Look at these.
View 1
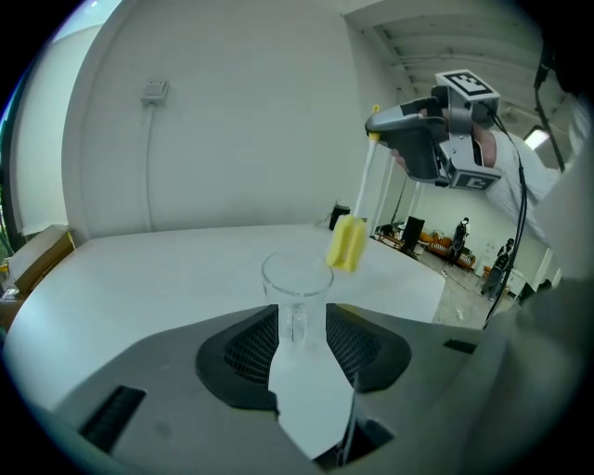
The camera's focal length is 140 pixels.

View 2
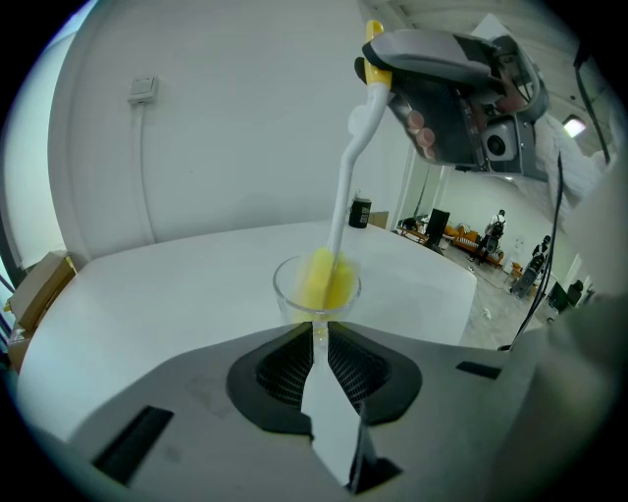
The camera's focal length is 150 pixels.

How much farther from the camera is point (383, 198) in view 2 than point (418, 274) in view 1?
79.1cm
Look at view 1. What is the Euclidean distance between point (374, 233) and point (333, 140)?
136.1cm
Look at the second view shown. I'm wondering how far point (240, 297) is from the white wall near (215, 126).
52.8cm
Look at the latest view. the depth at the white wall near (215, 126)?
33.9cm
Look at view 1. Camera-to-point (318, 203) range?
84.4cm
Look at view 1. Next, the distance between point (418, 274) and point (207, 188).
80.1cm
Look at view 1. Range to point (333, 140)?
72.3cm
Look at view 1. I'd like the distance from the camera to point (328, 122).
65.2cm
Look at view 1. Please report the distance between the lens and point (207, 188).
46.7cm
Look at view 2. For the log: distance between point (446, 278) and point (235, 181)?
73.2cm
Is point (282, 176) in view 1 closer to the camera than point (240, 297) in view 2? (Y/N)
N
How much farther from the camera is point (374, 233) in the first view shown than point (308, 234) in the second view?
120.5cm
